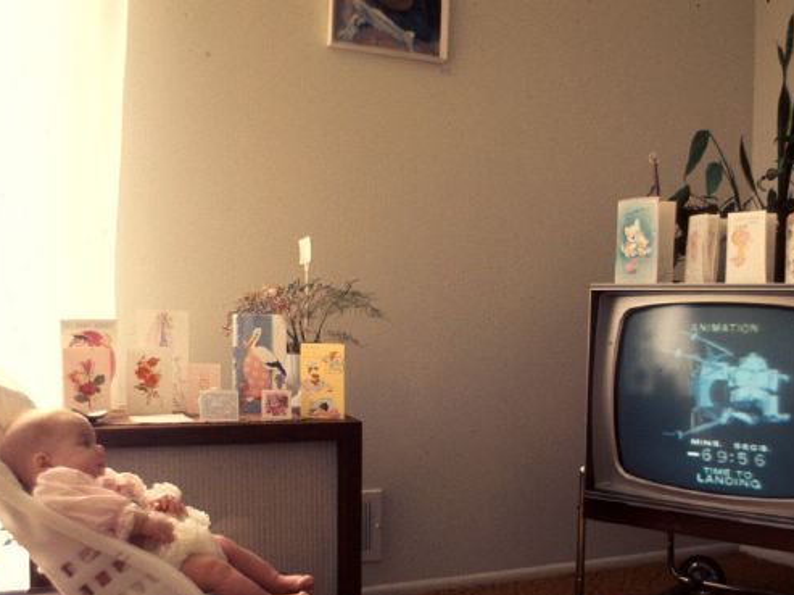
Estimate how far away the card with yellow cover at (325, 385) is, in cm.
218.9
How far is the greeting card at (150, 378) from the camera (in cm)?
215.2
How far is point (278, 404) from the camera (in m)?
2.15
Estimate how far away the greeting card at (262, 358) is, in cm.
214.4
